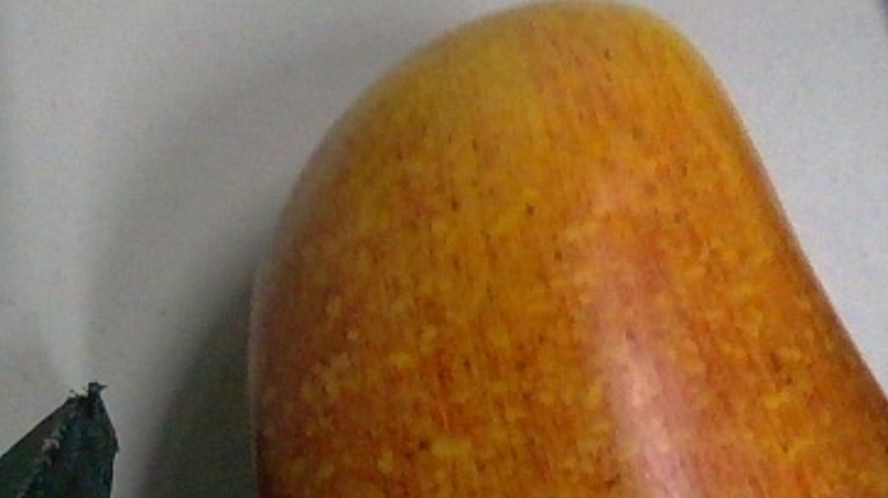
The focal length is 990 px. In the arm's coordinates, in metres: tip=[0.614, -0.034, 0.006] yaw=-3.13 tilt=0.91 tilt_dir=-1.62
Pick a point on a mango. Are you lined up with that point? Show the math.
Mango: pixel (597, 410)
Going straight down, the gripper lands at: (510, 430)
Gap right in the image ≈ 0.001 m
Gap up in the image ≈ -0.004 m
Image right, in the arm's axes = (cos(yaw), sin(yaw)) = (cos(-3.13), sin(-3.13)) = (-1.000, -0.012)
Image up, in the arm's axes = (-sin(yaw), cos(yaw)) = (0.012, -1.000)
Move = gap right · image right + gap up · image up = 0.001 · (-1.000, -0.012) + (-0.004) · (0.012, -1.000) = (-0.001, 0.004) m
Goal = tip + move = (0.614, -0.034) + (-0.001, 0.004) = (0.613, -0.030) m
Length of the move = √((-0.001)² + 0.004²) = 0.004 m
Lined up (within 0.02 m)? 0.004 < 0.02, so yes
